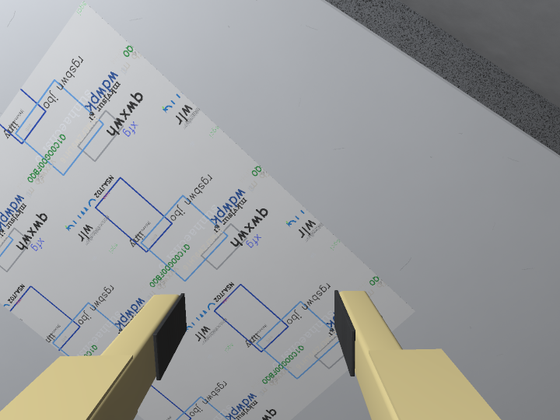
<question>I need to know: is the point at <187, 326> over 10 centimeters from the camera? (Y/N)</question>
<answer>Y</answer>
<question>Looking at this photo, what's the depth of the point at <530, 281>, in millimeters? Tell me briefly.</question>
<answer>The point at <530, 281> sits 245 millimeters from the camera.</answer>
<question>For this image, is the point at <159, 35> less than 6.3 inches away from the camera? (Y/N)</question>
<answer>N</answer>
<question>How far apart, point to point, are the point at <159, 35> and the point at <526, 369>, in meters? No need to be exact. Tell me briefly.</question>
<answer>A string stretched from the point at <159, 35> to the point at <526, 369> would measure 0.34 meters.</answer>
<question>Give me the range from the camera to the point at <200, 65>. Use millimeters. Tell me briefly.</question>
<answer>In this image, the depth of the point at <200, 65> is roughly 229 millimeters.</answer>
